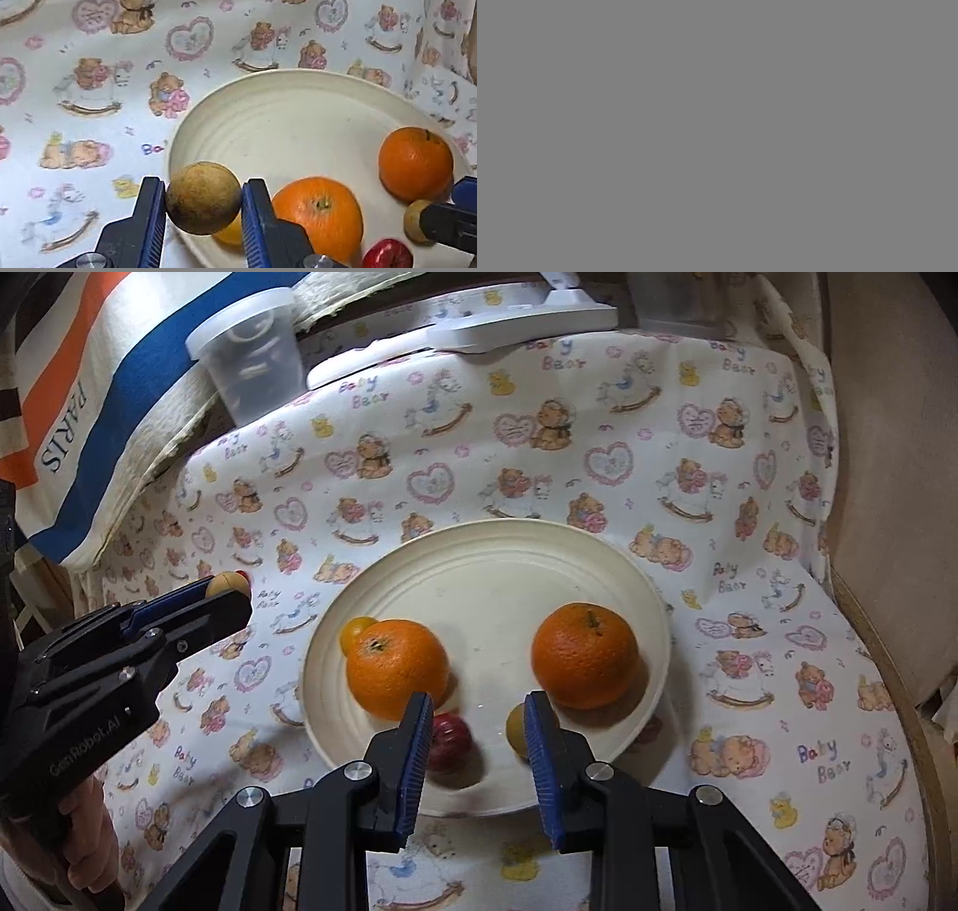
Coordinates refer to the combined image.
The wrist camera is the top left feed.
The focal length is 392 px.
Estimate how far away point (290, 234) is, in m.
0.090
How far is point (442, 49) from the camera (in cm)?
39.5
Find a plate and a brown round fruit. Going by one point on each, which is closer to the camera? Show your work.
Plate: at (303, 103), depth ≈ 28.4 cm
Brown round fruit: at (202, 197), depth ≈ 11.2 cm
Comparison: 11.2 < 28.4
Answer: brown round fruit
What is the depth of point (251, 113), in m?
0.274
